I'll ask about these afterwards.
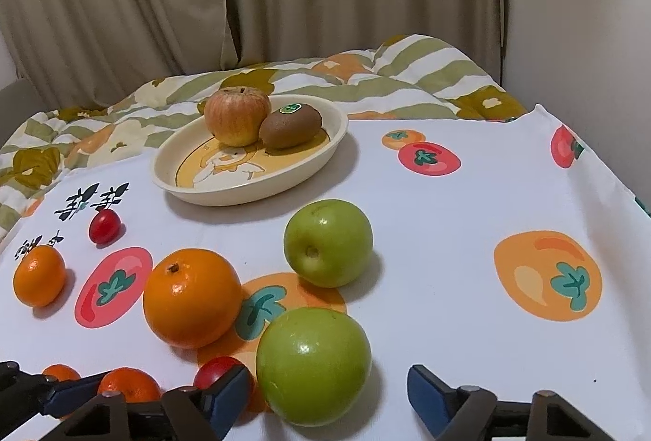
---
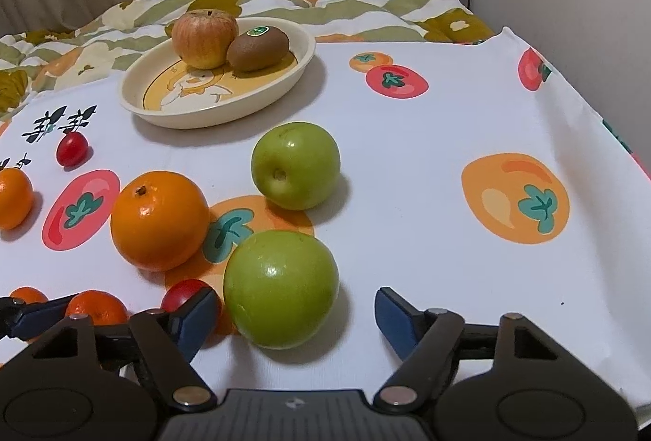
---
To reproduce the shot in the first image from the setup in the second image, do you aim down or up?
up
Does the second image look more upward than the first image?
no
